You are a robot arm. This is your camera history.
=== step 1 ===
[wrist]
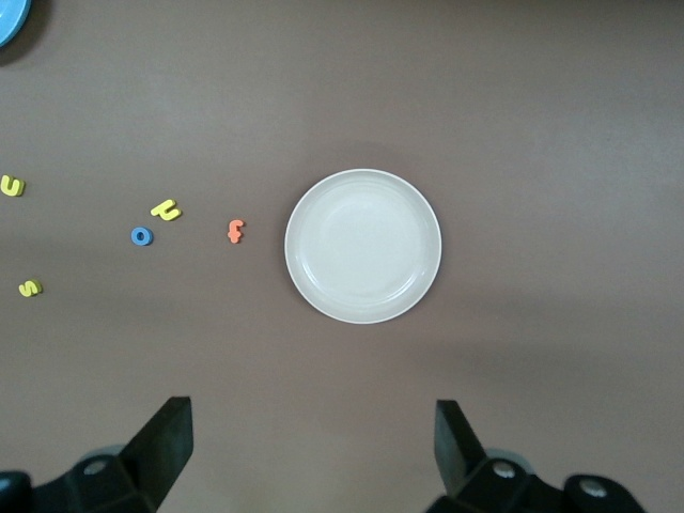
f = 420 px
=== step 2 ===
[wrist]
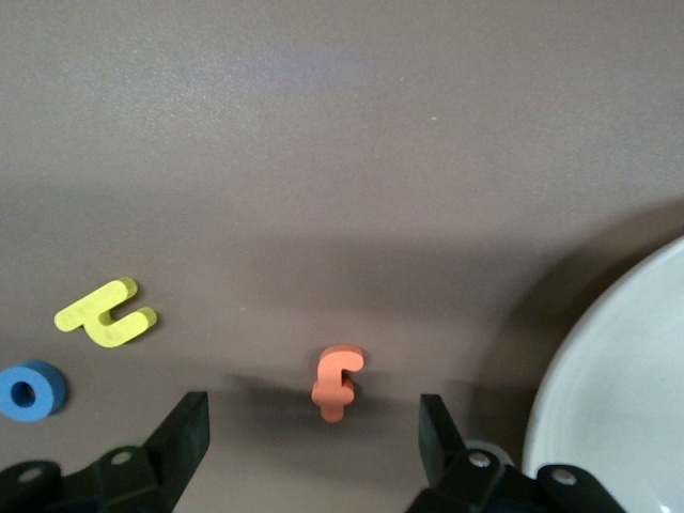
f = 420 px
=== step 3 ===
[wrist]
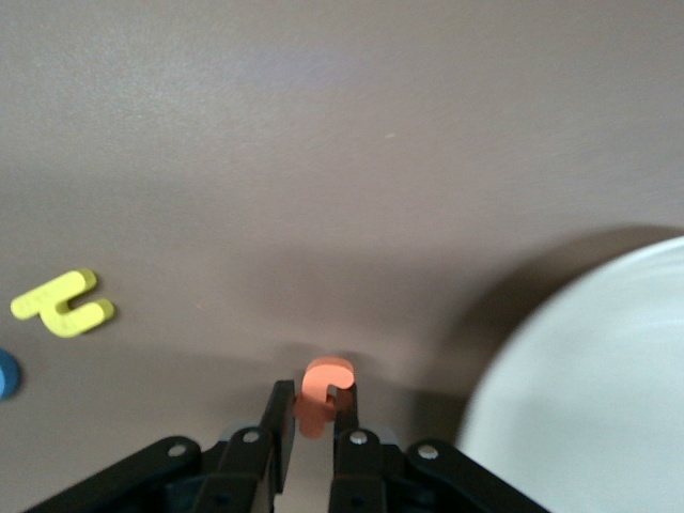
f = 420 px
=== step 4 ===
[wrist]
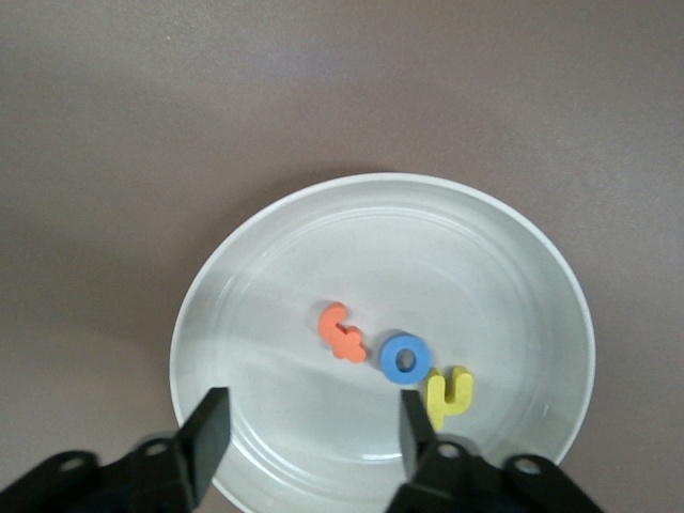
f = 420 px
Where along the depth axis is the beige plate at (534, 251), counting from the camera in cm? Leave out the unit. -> 18.3
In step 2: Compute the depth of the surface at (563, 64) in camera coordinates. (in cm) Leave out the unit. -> 14.9
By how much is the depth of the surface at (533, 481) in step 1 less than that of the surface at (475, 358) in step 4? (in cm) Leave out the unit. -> 10.9
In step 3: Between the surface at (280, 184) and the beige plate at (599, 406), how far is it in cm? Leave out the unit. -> 16.2
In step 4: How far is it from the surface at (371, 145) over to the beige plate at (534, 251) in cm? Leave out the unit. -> 8.7
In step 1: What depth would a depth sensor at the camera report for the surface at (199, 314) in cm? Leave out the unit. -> 57.3
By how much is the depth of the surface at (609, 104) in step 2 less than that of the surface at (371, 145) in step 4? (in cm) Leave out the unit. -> 3.9
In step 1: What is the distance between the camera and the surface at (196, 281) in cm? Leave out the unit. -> 56.5
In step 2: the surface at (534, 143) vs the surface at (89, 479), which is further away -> surface at (534, 143)
